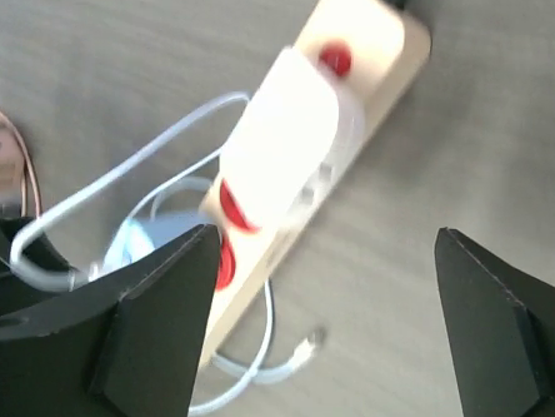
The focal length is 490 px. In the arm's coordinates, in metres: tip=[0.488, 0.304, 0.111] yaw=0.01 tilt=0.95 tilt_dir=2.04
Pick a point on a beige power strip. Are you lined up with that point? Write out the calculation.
Beige power strip: at (386, 44)
Where the gripper would land if it went straight down: (429, 206)
Error right in the image ~ -0.007 m
Error up in the image ~ 0.068 m
Image right, in the arm's axes = (cos(yaw), sin(yaw)) = (cos(0.01), sin(0.01)) = (1.000, 0.010)
Image up, in the arm's axes = (-sin(yaw), cos(yaw)) = (-0.010, 1.000)
Move = error right * image right + error up * image up = -0.007 * (1.000, 0.010) + 0.068 * (-0.010, 1.000) = (-0.008, 0.068) m
Target = tip + move = (0.488, 0.304) + (-0.008, 0.068) = (0.480, 0.372) m
Distance to move = sqrt((-0.008)**2 + 0.068**2) = 0.068 m
Lined up (within 0.02 m)? 0.068 >= 0.02, so no
